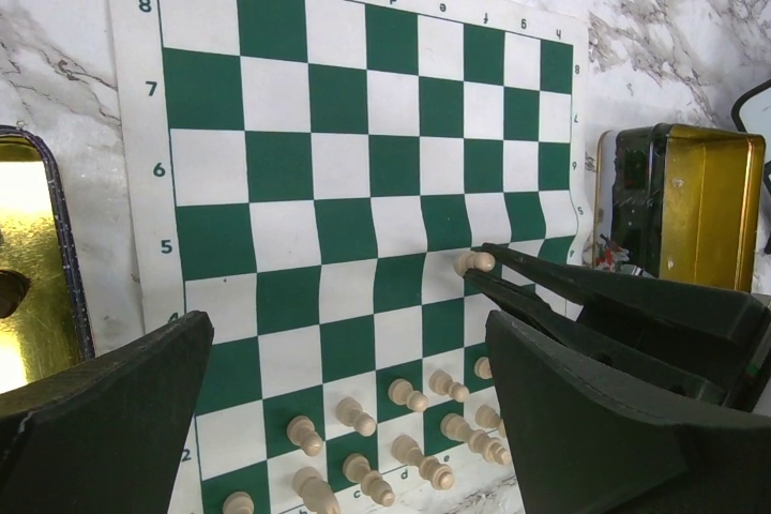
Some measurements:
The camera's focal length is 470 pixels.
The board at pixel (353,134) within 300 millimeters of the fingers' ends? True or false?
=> true
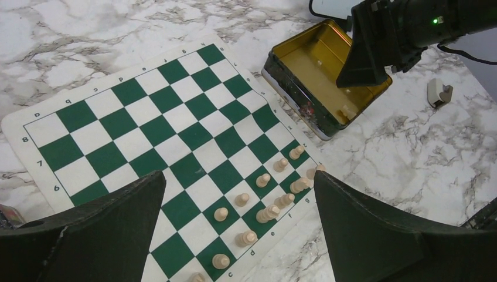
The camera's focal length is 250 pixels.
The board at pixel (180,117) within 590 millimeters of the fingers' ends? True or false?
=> true
